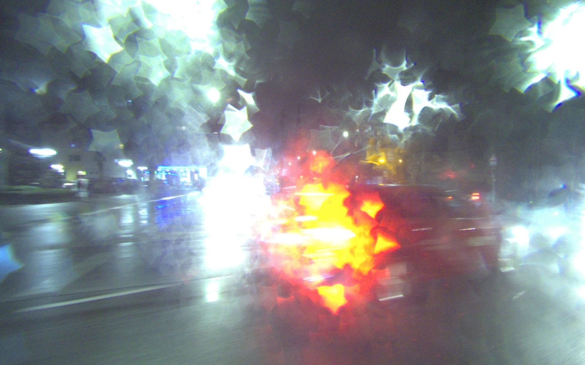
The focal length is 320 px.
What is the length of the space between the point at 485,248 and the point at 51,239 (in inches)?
397

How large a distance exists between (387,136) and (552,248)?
2279 centimetres

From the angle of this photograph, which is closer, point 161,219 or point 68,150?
point 161,219

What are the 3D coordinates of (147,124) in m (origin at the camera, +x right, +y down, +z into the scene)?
(-19.90, -7.70, 44.19)

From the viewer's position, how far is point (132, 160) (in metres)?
67.4

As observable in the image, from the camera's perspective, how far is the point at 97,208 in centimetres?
1803

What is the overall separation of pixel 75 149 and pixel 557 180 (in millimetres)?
85931

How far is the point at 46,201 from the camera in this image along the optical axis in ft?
68.9

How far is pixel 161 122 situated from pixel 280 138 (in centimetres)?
2458

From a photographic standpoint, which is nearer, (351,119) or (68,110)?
(351,119)

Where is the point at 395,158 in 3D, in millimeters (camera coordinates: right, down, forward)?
(9439, -2070, 29379)

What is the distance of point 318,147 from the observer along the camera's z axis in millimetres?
6219

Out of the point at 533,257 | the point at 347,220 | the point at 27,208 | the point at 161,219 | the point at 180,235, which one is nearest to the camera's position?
the point at 347,220

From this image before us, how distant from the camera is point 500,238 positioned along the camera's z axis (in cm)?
537

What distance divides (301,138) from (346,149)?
2.85ft

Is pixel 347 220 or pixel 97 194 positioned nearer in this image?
pixel 347 220

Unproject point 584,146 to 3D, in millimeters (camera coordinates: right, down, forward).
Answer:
(42288, -5066, 46736)

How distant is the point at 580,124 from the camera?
1862 inches

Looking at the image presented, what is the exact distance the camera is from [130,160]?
221ft

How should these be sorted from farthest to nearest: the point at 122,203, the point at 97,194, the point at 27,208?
the point at 97,194
the point at 122,203
the point at 27,208

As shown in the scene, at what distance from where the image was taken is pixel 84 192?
28.2 m

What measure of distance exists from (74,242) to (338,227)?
303 inches

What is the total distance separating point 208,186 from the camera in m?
35.8
